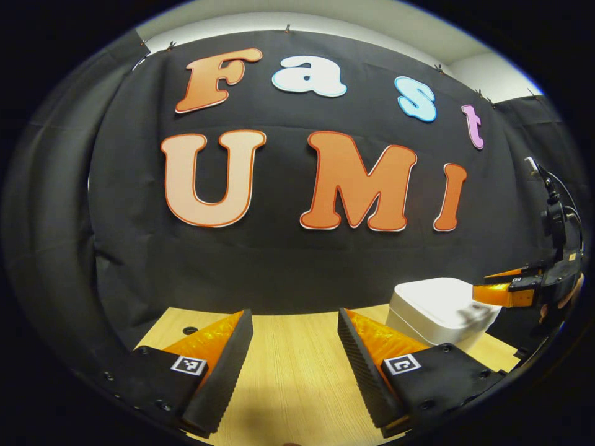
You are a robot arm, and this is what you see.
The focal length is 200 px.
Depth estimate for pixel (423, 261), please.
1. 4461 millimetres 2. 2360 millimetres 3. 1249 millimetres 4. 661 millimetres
4
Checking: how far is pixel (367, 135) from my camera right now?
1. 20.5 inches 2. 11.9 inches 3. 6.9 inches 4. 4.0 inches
1
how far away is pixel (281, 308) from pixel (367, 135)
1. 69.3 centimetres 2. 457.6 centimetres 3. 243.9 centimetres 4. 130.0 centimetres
1
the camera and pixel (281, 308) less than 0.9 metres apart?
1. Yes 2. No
1
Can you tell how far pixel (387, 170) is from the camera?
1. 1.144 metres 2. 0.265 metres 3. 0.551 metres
3
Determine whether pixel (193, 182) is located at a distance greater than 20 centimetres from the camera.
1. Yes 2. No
1
